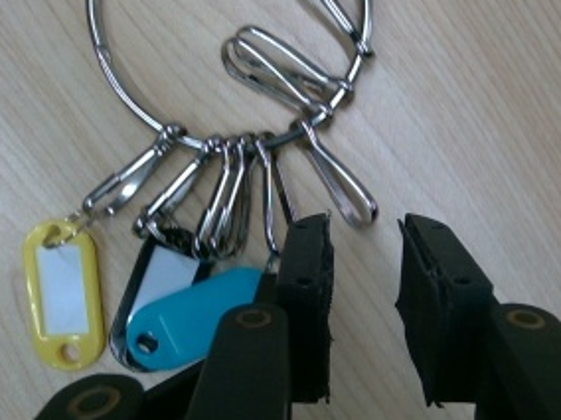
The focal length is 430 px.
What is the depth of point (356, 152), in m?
0.14
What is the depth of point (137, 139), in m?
0.13
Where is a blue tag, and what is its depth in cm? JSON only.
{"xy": [170, 328], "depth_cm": 12.9}
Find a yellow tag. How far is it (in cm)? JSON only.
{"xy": [60, 265], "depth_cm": 13.0}
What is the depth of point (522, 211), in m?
0.14
